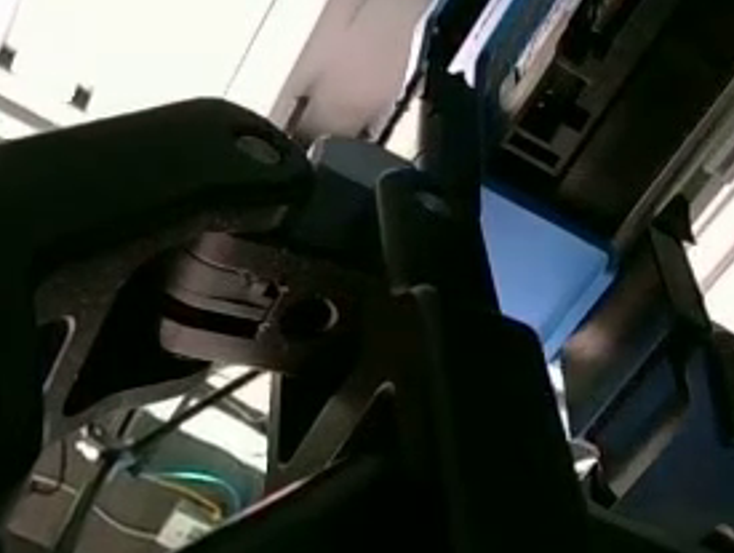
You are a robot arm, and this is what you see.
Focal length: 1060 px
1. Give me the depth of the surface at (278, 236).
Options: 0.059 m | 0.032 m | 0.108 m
0.108 m
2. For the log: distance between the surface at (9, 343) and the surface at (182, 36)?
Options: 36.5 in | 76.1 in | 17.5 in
17.5 in
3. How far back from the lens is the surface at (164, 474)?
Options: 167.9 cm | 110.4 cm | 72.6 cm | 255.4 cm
167.9 cm
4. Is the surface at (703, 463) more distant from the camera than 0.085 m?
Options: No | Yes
Yes
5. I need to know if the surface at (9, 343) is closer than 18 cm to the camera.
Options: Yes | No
Yes
